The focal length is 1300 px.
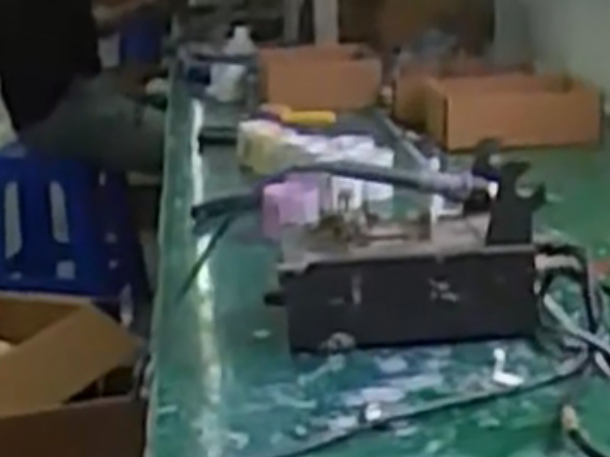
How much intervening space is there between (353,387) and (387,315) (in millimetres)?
80

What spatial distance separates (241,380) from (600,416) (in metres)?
0.239

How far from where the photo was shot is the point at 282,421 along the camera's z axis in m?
0.816

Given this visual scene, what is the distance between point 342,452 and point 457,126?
3.343ft

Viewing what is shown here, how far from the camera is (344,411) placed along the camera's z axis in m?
0.821

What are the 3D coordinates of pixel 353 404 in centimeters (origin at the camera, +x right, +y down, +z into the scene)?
(3.1, 11.3, 83.2)

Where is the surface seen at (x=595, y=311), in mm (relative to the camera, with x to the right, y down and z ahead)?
(211, 61, 939)

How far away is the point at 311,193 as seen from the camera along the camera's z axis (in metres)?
1.230

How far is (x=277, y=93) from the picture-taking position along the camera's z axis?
2125 millimetres

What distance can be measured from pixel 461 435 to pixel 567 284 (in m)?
0.343

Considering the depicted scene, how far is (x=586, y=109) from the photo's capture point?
1.750 metres

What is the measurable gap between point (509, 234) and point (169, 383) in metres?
0.266

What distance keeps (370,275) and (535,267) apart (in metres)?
0.127

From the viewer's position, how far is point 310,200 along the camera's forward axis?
4.042ft

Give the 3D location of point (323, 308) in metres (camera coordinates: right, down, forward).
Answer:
(0.014, 0.057, 0.927)

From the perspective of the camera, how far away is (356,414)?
818 millimetres

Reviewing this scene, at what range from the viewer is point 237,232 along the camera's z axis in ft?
4.277

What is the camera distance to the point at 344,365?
35.28 inches
